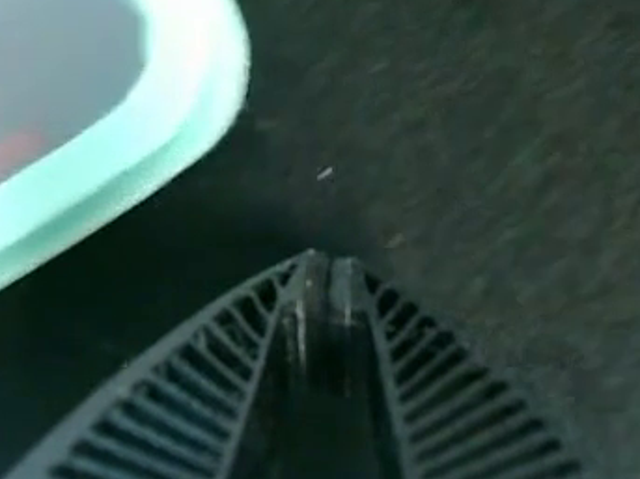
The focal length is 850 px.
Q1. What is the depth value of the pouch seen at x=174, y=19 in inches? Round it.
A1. roughly 6 inches

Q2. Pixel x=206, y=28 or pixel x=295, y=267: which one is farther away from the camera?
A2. pixel x=206, y=28

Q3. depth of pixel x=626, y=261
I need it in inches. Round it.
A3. roughly 6 inches

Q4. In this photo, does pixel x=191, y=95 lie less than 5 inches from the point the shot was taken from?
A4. no

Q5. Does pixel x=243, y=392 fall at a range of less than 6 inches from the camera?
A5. yes

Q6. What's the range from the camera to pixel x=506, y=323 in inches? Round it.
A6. roughly 6 inches

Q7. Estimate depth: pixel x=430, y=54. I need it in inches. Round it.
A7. roughly 6 inches

